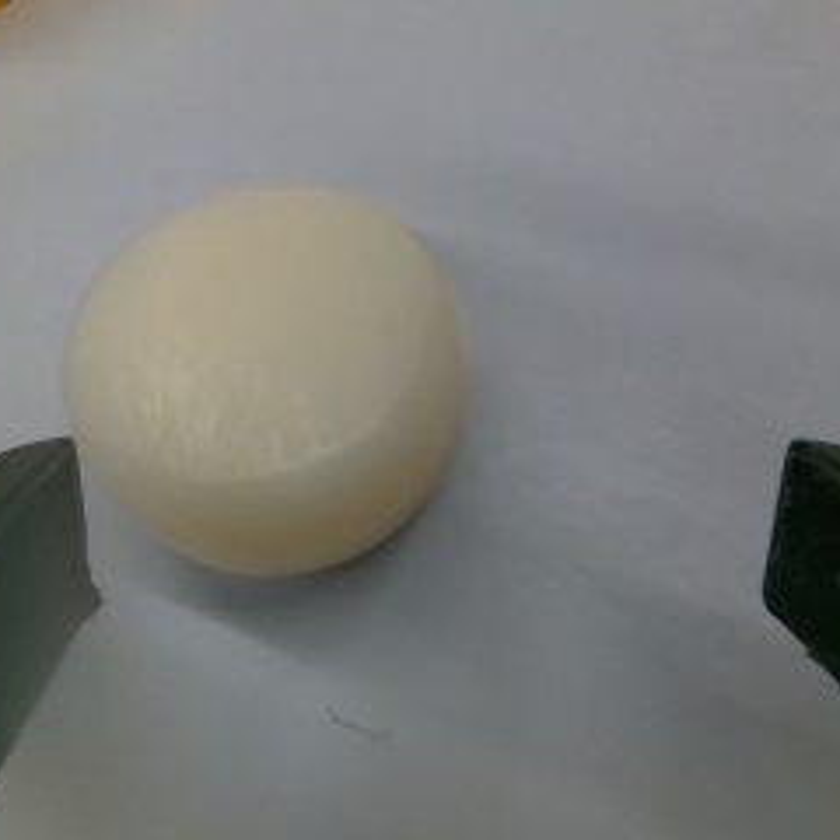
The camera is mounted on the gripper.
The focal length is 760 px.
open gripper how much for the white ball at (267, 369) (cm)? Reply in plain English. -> Something like 6.4 centimetres.
